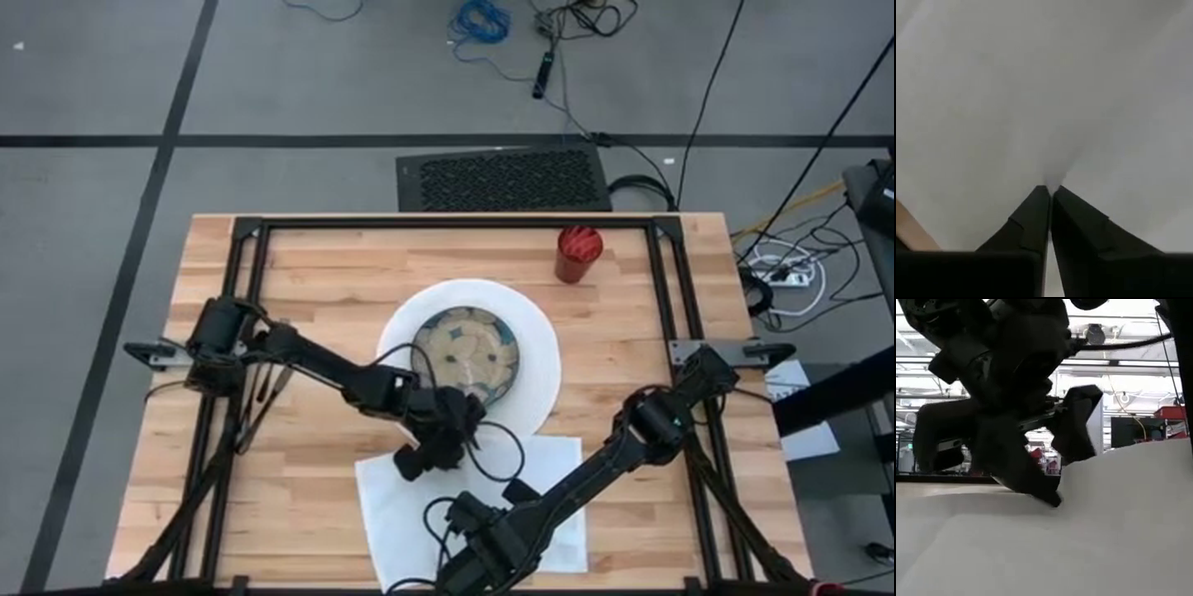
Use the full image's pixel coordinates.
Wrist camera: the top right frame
Please tell me the depth of pixel (1143, 262) as seen from the camera. Answer: Approximately 4.1 cm.
Please tell me the depth of the napkin at (1003, 91) as seen from the camera. Answer: Approximately 12.8 cm.
Please tell me the depth of pixel (1056, 202) as seen from the camera. Answer: Approximately 8.8 cm.
Please tell me the depth of pixel (915, 120) as seen from the camera. Answer: Approximately 13.0 cm.
Please tell me the depth of pixel (1147, 39) as seen from the camera. Answer: Approximately 12.9 cm.
Please tell me the depth of pixel (1092, 159) as seen from the camera. Answer: Approximately 14.0 cm.
Pixel (1013, 226) or pixel (1055, 260), which one's closer? Answer: It looks like pixel (1013, 226) is nearer.
